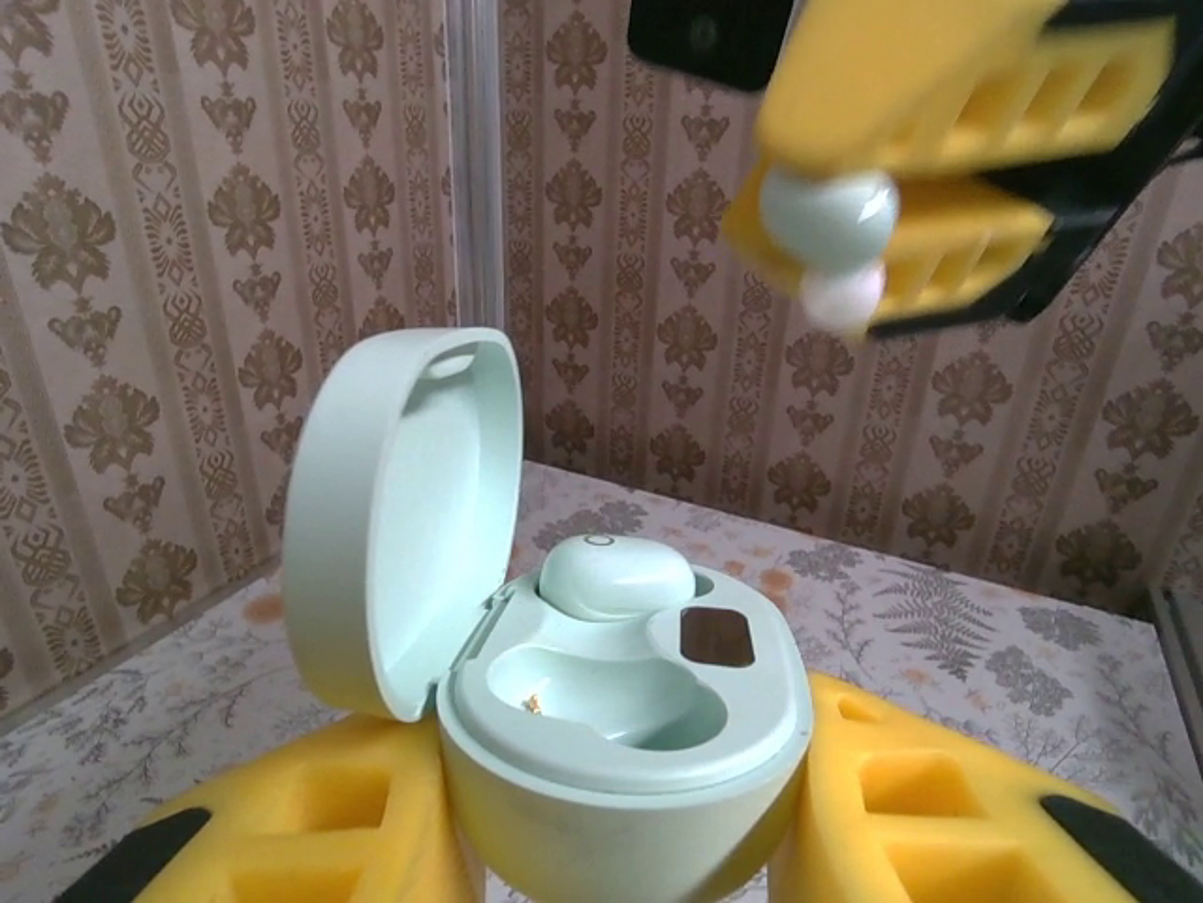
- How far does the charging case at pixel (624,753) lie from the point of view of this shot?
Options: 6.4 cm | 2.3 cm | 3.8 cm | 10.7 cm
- 6.4 cm
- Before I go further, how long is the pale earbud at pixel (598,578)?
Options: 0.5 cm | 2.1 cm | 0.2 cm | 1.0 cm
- 2.1 cm
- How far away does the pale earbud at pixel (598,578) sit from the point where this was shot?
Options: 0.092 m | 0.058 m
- 0.092 m
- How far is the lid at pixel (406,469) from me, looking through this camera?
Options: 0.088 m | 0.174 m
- 0.088 m
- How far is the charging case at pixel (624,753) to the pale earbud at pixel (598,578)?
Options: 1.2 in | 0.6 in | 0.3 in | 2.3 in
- 1.2 in
